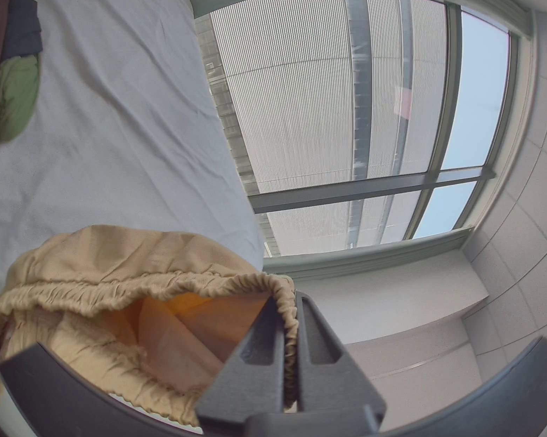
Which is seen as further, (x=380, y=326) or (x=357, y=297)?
(x=357, y=297)

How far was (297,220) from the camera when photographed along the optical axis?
159.3 cm

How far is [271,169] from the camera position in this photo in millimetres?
1358

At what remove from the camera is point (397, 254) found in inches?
70.19

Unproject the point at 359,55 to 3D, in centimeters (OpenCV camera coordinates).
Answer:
(50.5, -96.5, 75.3)

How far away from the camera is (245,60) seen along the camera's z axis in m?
0.814

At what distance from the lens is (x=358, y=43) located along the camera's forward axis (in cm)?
70.0

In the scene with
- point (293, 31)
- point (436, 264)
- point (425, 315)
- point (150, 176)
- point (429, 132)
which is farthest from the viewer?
point (436, 264)

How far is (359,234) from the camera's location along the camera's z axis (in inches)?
69.03

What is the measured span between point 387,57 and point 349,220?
52.62 inches

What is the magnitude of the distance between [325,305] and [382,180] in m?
1.433

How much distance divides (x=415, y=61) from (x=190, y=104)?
1391mm

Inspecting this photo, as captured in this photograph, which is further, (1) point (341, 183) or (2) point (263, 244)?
(2) point (263, 244)

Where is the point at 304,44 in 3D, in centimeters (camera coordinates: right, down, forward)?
(16.0, -96.9, 73.9)

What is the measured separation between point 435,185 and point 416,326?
149.2 centimetres

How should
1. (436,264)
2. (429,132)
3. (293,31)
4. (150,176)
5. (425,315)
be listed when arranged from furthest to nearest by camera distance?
(436,264) > (425,315) > (429,132) > (293,31) > (150,176)

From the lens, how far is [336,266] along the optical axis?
189.0cm

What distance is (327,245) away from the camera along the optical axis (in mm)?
1856

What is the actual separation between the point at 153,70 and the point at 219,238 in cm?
71.3

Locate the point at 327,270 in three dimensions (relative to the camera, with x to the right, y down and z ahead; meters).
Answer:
(0.583, 0.579, 1.929)

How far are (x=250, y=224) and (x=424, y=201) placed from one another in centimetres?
168.4

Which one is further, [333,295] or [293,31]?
[333,295]

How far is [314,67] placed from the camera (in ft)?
2.736
